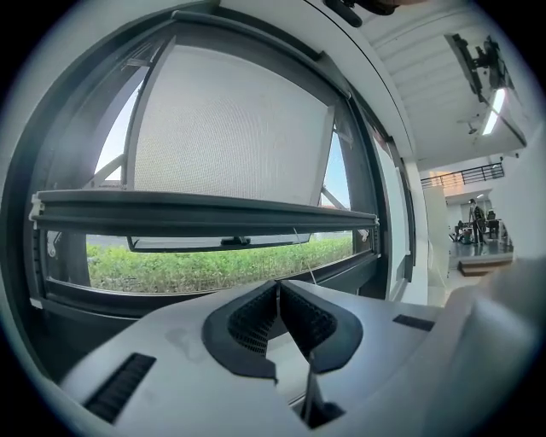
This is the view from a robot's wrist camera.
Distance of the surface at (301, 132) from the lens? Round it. about 53cm
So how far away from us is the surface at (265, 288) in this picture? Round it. about 9cm
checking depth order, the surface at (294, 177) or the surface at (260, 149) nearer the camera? the surface at (260, 149)
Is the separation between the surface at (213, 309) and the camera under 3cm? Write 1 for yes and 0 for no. 0
